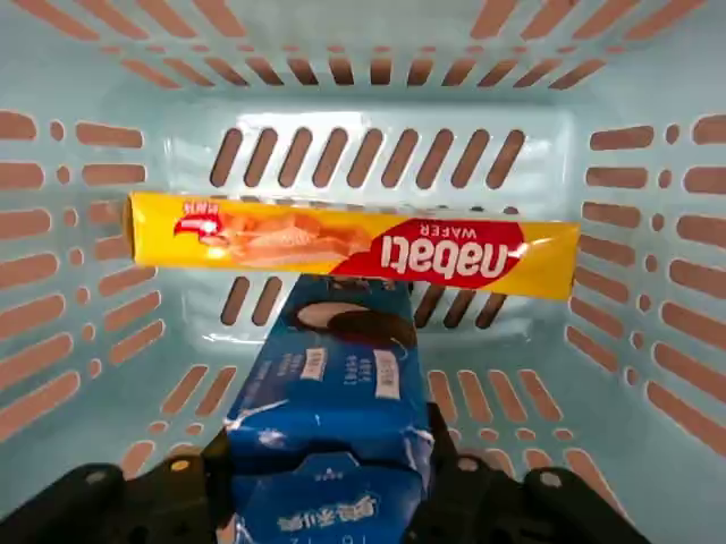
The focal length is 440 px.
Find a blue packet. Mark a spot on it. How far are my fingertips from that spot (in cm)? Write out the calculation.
Where the fingertips would meet: at (341, 420), depth ≈ 15.6 cm
Blue packet: at (334, 384), depth ≈ 12.5 cm
Ahead = object depth − fingertip depth = 12.5 − 15.6 = -3.1 cm
Right of the fingertips ≈ 0.0 cm
Down from the fingertips ≈ -2.0 cm
Total distance = √(ahead² + right² + down²) = √((-3.1)² + 0.0² + (-2.0)²) = 3.7 cm
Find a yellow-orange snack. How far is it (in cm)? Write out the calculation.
Location: (503, 255)
Edge pixels: (128, 230), (574, 261)
Size in the image = √((574 − 128)² + (261 − 230)²) = 447 px
Real size ≈ 19.5 cm
Depth = focal length × real size / size in the image = 440 × 19.5 / 447 = 19.2 cm
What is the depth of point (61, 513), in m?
0.087
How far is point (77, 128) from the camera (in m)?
0.205
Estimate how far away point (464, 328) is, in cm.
30.1
